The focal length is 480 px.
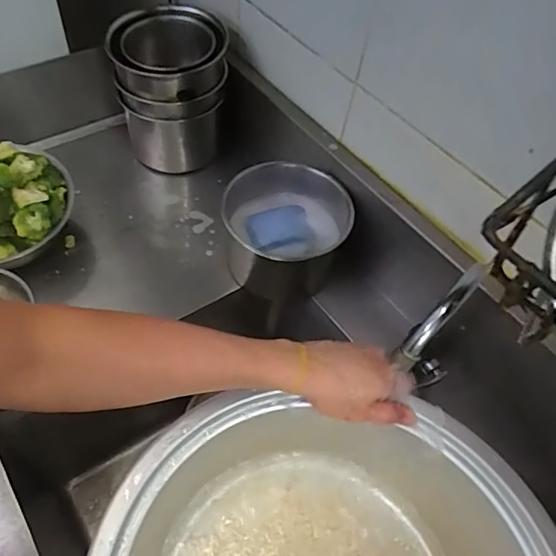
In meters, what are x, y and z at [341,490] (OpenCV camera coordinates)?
(0.079, 0.266, 0.588)

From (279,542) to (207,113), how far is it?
694 millimetres

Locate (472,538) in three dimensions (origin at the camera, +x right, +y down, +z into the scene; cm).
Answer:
(22.6, 30.5, 55.7)

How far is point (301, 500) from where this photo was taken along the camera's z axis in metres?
0.573

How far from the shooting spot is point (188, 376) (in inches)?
16.36

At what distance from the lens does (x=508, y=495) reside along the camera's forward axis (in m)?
0.475

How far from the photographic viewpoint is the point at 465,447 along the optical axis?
49.6 cm

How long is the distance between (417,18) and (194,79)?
0.344m

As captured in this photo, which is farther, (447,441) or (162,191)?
(162,191)

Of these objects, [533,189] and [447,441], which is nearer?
[533,189]

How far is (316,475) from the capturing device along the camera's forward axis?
60.3cm

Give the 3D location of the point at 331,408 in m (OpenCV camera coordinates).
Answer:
(0.051, 0.129, 0.466)

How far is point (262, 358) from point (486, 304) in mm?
407

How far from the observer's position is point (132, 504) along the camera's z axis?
0.416 meters

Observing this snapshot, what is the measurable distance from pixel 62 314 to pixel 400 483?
0.456 m

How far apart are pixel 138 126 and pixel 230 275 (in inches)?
13.28

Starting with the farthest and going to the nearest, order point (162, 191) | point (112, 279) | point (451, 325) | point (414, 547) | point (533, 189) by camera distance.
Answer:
1. point (162, 191)
2. point (112, 279)
3. point (451, 325)
4. point (414, 547)
5. point (533, 189)

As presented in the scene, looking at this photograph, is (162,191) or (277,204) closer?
(277,204)

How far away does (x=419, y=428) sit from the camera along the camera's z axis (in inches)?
19.93

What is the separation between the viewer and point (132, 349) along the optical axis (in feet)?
1.250

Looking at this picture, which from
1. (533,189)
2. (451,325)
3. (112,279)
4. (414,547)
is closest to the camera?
(533,189)

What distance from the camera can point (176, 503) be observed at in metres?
0.539

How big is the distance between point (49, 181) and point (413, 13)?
24.00 inches
